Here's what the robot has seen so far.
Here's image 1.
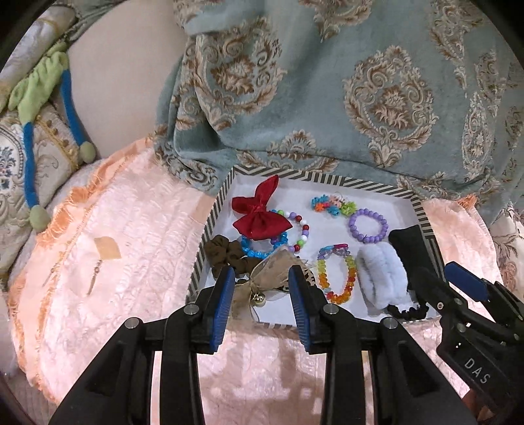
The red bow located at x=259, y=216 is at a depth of 24.8 centimetres.
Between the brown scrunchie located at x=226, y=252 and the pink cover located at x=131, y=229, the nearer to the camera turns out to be the brown scrunchie.
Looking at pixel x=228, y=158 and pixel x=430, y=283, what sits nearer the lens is pixel x=430, y=283.
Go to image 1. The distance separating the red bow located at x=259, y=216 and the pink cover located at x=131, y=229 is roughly 20.6 centimetres.
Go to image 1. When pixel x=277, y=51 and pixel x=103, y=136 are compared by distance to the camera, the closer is pixel x=277, y=51.
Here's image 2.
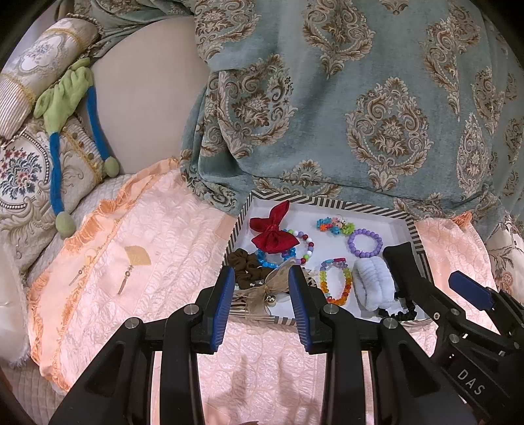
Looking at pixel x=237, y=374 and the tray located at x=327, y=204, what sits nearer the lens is pixel x=237, y=374.
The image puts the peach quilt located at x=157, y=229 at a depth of 35.5 centimetres.
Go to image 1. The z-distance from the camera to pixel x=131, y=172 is 35.2 centimetres.
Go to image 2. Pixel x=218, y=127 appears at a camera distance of 38.6 centimetres.
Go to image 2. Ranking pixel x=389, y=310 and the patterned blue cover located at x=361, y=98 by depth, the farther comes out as the patterned blue cover located at x=361, y=98.
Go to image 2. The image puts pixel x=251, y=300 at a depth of 22.3 centimetres.
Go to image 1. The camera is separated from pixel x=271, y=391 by 14.3 centimetres.
